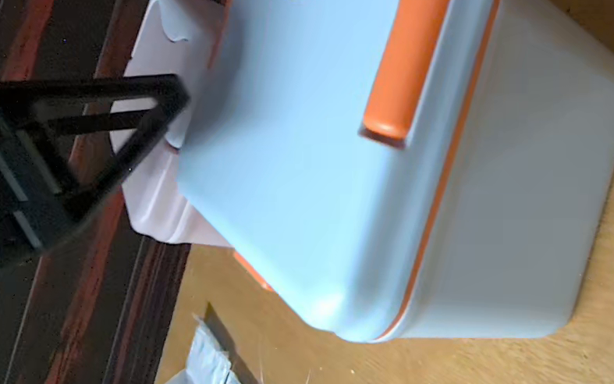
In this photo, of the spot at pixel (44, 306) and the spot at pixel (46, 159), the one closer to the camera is the spot at pixel (46, 159).
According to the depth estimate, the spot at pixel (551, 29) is 20.0 cm from the camera.
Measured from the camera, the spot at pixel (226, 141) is 28.9 cm away.
